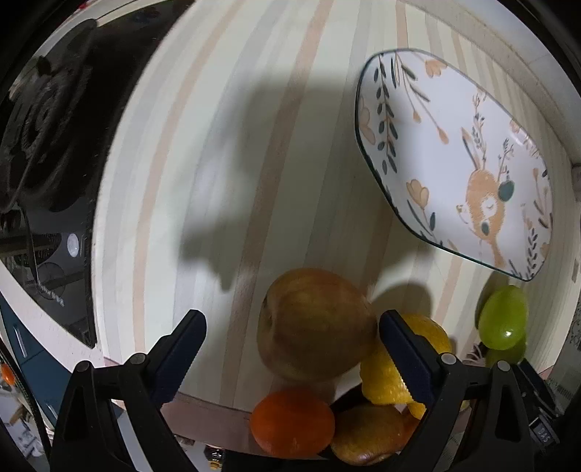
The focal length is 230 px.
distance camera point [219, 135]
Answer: 13.9 centimetres.
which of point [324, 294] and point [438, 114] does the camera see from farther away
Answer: Farther: point [438, 114]
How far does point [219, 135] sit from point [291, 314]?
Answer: My estimate is 12.4 centimetres.
